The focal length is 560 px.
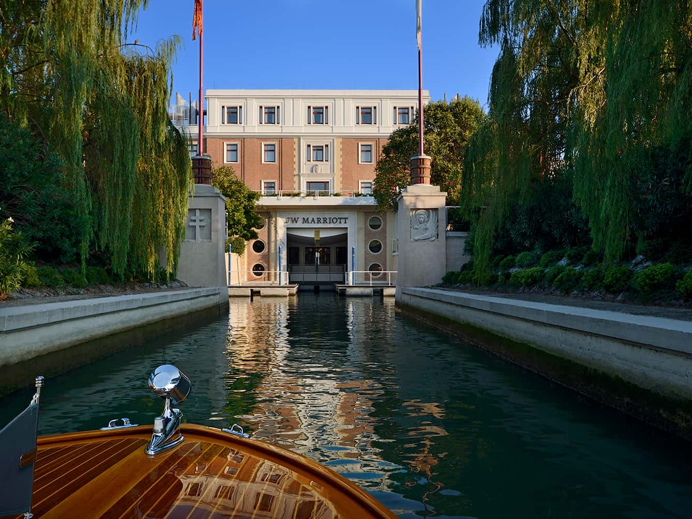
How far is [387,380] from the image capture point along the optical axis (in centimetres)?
717

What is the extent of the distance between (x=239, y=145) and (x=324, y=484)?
4177 cm

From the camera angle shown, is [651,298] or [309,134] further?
[309,134]

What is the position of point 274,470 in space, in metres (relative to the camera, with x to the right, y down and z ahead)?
(-0.29, 0.85, 2.26)

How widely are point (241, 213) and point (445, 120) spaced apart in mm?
13113

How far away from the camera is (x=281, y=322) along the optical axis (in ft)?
48.5

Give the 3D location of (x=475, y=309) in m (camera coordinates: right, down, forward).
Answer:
(2.40, 0.92, 10.48)

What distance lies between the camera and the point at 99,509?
1.80 m

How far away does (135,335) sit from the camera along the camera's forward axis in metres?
10.1

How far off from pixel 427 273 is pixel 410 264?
0.68 meters

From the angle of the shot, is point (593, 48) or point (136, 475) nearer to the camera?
point (136, 475)

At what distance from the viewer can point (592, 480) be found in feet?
12.6

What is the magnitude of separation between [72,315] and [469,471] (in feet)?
19.1

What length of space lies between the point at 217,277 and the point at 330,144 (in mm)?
23895

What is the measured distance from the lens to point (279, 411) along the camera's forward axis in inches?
217

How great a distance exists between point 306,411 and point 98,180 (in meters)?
9.38

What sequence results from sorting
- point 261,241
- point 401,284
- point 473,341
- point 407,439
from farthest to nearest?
1. point 261,241
2. point 401,284
3. point 473,341
4. point 407,439

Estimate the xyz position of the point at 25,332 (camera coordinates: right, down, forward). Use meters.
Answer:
(-3.66, 0.83, 6.31)

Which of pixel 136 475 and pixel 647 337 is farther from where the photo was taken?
pixel 647 337

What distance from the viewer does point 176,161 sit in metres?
15.9

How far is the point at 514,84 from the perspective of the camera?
41.2 ft

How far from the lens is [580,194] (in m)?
8.00

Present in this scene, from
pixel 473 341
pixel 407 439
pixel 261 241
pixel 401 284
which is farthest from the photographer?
pixel 261 241
